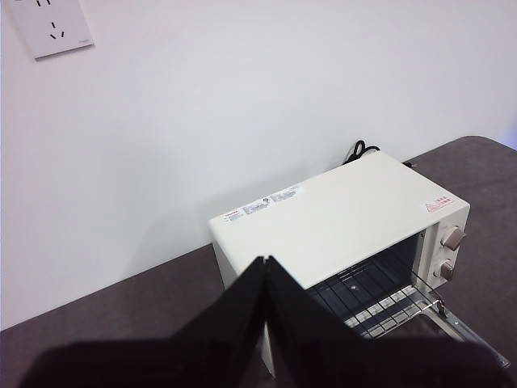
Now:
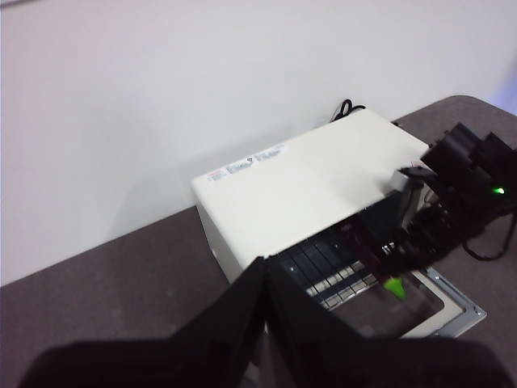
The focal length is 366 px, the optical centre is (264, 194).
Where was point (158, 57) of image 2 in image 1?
[180, 104]
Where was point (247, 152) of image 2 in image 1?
[262, 193]
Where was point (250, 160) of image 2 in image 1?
[266, 201]
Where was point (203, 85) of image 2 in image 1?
[222, 128]
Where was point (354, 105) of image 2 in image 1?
[367, 146]
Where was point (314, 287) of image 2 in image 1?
hidden
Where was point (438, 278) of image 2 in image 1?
[457, 323]
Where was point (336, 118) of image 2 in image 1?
[349, 159]
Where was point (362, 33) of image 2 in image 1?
[373, 79]
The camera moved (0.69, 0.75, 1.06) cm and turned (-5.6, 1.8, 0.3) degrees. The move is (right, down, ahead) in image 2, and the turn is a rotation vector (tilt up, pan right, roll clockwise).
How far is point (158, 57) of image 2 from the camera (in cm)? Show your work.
In image 1: (180, 104)
Lens distortion: small
Without the rotation = (180, 104) rotated by (5.6, -1.8, -0.3) degrees = (165, 65)
Parallax in y = 65 - 57 = 8 px, too small to triangulate
Depth ≈ 63.4 cm
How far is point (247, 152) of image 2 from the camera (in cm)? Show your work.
In image 1: (262, 193)
Lens distortion: small
Without the rotation = (262, 193) rotated by (5.6, -1.8, -0.3) degrees = (250, 157)
Parallax in y = 157 - 152 = 5 px, too small to triangulate
Depth ≈ 84.5 cm
